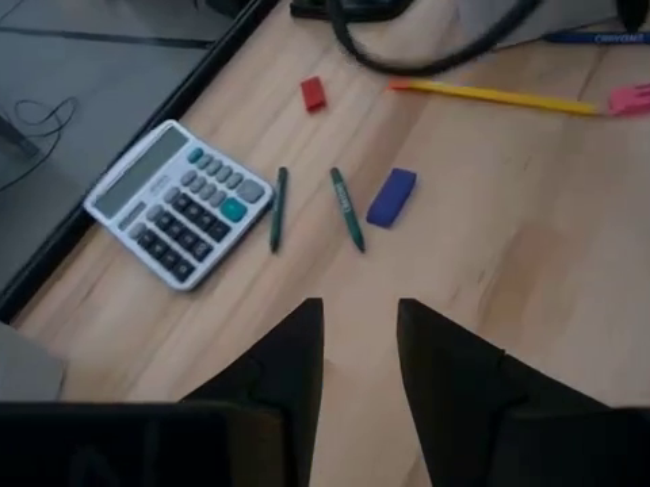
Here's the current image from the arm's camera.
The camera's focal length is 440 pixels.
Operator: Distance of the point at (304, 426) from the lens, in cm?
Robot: 7.4 centimetres
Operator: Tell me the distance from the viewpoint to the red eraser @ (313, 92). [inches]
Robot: 17.1 inches
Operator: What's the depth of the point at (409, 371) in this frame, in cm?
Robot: 9.3 centimetres
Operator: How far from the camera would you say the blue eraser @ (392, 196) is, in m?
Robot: 0.334 metres
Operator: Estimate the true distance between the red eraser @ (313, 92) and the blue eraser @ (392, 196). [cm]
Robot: 16.4 centimetres
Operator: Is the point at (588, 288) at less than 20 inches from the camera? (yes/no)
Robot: Yes
